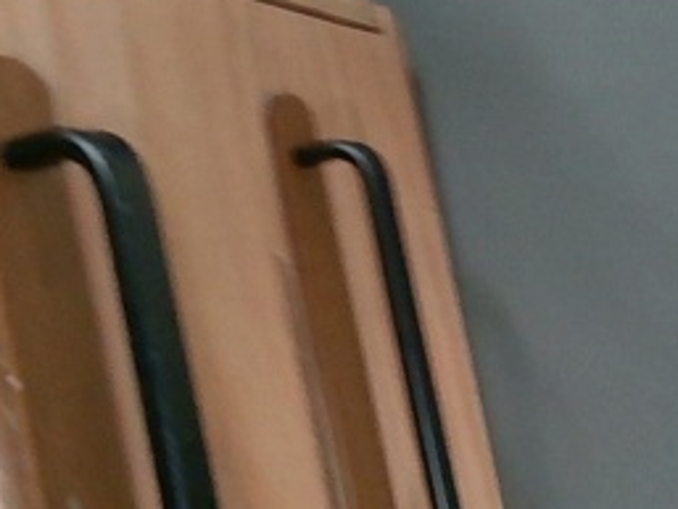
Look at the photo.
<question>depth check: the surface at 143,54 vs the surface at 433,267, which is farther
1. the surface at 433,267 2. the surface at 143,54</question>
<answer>1</answer>
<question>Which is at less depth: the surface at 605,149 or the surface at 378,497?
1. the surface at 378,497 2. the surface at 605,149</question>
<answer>1</answer>
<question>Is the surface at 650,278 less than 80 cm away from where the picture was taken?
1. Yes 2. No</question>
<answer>1</answer>
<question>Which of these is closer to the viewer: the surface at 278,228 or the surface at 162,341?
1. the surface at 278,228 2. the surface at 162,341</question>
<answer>2</answer>
